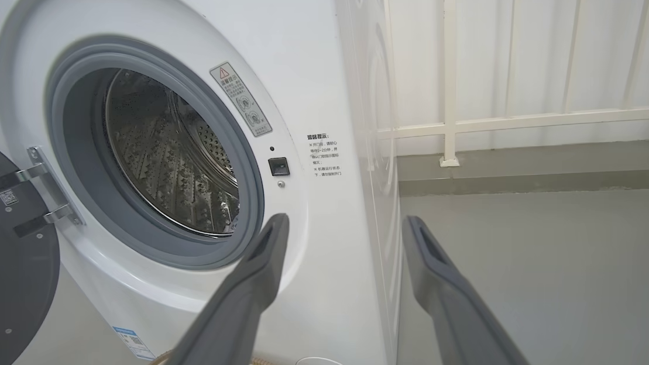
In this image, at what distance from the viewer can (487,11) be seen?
82.1 centimetres

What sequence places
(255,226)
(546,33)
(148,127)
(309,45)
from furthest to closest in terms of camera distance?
(546,33), (148,127), (255,226), (309,45)

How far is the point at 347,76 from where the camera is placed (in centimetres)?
25.4

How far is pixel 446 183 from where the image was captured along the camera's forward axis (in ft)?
3.328

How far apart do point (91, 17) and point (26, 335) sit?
1.554 ft

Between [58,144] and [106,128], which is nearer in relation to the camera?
[58,144]

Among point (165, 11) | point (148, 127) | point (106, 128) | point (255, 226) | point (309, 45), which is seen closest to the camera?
point (309, 45)

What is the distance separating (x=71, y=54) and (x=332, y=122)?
1.074 ft

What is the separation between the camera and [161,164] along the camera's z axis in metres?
0.659

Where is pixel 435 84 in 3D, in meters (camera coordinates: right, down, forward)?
(0.382, -0.334, 0.951)

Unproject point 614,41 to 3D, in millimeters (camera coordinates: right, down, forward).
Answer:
(872, -425, 769)

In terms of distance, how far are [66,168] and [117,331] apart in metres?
0.389

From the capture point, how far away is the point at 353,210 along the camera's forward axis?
30.8cm

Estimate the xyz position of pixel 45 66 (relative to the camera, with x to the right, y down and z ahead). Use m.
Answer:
(-0.352, -0.146, 0.355)

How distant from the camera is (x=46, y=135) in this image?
416mm

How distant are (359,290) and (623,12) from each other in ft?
3.601

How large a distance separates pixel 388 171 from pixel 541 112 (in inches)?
30.36

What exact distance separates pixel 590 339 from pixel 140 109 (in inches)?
38.48

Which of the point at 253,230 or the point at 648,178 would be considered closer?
the point at 253,230

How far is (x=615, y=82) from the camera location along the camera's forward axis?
81.9 centimetres

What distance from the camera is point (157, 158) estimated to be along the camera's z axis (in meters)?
0.648

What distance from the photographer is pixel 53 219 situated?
0.457 meters

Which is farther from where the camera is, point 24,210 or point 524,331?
point 524,331
